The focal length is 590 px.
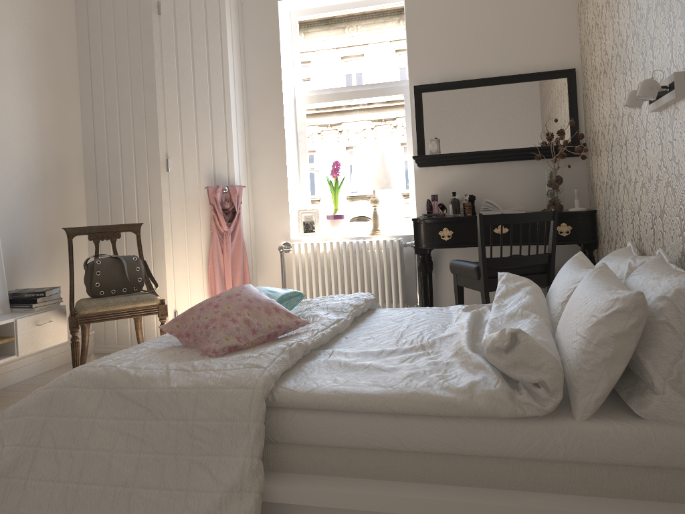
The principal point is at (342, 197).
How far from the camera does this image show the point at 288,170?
4430 millimetres

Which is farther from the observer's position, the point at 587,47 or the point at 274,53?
the point at 274,53

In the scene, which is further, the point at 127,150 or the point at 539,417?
the point at 127,150

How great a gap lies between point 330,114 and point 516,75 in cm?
141

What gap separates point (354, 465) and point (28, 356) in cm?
286

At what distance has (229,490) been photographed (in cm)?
139

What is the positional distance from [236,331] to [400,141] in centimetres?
281

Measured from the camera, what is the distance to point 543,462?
135 cm

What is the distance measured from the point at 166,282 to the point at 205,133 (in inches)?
41.4

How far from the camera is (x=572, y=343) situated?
1.45 metres

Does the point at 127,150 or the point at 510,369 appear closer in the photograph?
the point at 510,369

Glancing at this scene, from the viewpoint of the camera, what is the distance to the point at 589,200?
3.79m

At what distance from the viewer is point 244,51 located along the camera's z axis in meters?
4.48

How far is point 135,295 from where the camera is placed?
3412 millimetres

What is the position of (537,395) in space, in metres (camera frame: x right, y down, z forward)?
(0.45, 0.46, 1.37)

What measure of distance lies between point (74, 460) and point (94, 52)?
3.20 meters

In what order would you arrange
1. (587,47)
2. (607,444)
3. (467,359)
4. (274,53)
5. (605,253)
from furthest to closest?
(274,53)
(587,47)
(605,253)
(467,359)
(607,444)

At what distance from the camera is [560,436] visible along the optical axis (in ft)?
4.39

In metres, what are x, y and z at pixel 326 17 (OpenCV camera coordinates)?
(-0.13, -1.40, 4.61)

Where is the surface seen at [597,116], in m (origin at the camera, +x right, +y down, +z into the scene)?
(1.41, -0.45, 3.25)

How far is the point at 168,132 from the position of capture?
399cm

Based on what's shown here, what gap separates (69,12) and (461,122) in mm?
2803

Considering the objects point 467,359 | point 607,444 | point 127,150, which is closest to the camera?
point 607,444
